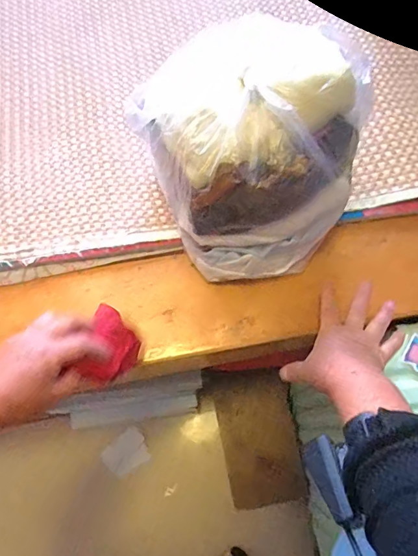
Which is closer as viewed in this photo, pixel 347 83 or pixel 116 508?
pixel 347 83

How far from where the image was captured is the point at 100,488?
42.01 inches

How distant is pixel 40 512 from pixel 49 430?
8.10 inches

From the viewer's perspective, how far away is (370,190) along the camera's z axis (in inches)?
21.50

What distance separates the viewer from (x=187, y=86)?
1.382ft

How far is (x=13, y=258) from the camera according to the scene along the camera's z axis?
0.527 m

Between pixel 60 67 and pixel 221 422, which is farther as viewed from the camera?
pixel 221 422

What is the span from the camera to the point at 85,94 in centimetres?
63.9

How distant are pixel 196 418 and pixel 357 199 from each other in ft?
2.433

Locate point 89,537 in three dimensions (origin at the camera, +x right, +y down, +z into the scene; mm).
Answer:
(-302, 656, 1053)

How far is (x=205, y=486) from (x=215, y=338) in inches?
27.32

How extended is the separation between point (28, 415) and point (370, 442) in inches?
11.79

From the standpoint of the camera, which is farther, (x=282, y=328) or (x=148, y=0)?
(x=148, y=0)

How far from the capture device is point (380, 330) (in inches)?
18.22

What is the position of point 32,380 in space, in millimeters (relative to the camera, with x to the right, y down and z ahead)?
(-161, 93, 381)

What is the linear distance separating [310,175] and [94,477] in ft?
3.235

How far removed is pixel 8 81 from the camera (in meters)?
0.653

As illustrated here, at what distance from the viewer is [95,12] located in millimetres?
713

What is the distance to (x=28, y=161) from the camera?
58.8 cm

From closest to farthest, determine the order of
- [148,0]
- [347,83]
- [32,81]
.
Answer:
[347,83], [32,81], [148,0]

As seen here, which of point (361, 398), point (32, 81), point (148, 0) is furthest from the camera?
point (148, 0)

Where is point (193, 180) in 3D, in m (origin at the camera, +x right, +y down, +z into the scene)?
(-0.015, -0.096, 0.410)

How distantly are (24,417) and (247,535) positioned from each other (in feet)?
2.626
